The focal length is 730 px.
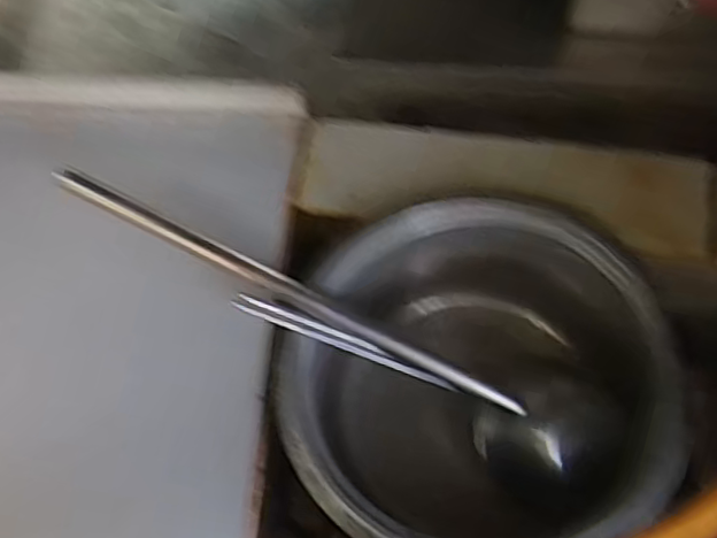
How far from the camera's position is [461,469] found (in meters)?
0.748

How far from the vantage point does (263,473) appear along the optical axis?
65.2cm

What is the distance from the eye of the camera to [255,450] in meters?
0.652

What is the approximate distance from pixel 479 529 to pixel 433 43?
1.890ft

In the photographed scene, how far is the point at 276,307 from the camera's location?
690mm

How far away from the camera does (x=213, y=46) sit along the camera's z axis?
73.05 inches

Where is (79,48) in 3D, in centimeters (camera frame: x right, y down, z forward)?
(-69.1, -53.2, 195.6)

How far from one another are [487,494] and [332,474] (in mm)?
182

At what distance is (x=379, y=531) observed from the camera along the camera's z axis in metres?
0.603

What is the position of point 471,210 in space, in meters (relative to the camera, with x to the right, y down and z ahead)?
(0.114, -0.054, 0.736)

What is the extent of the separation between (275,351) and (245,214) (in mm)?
187

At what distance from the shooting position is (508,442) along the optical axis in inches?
26.99

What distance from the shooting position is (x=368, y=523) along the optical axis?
60.6 centimetres

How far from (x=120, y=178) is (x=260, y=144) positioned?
6.06 inches

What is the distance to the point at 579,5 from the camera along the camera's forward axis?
76.0 centimetres

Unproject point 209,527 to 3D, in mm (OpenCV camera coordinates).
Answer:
(-135, 235, 639)
